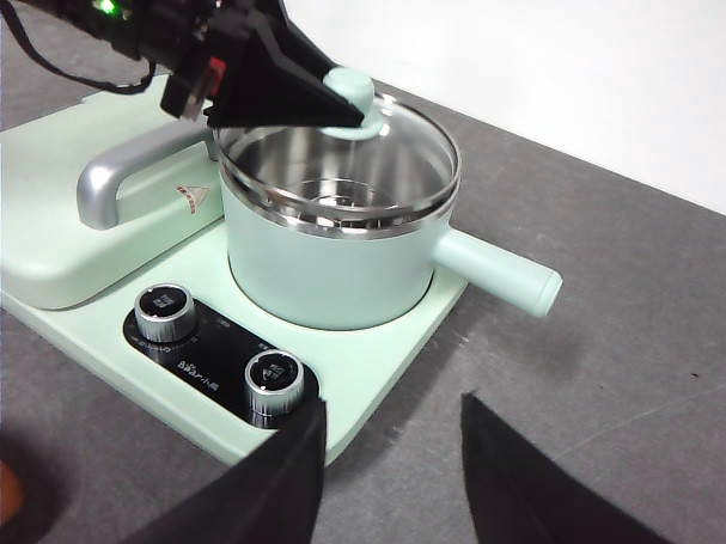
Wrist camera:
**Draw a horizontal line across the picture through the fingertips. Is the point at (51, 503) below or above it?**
below

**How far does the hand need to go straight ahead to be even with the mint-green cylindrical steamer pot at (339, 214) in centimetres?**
18.9 centimetres

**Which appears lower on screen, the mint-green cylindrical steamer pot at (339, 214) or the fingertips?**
the fingertips

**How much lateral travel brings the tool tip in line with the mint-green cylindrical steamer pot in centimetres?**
3.0 centimetres to the left

